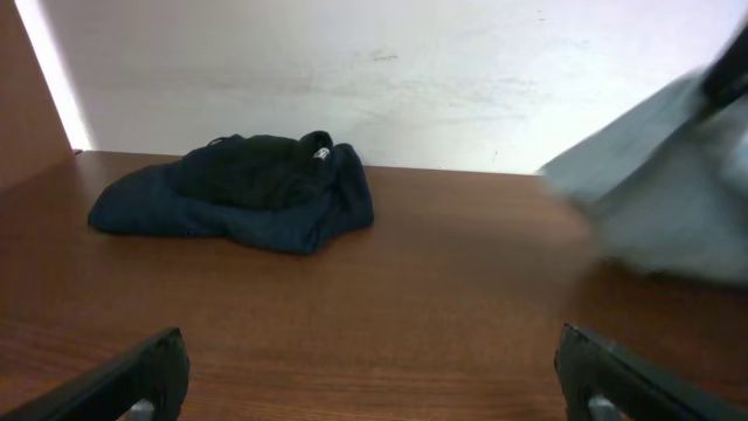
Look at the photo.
Exercise: find the lateral displacement from the fingertips to the dark navy garment at (142,208). Report lengths in inches. A rough figure will do. Say it as you would aloud.
Left ten inches.
How much reach is still needed along the approach axis to get level with the dark navy garment at (142,208), in inches? A rough figure will do. Say it as you would aloud.
Twelve inches.
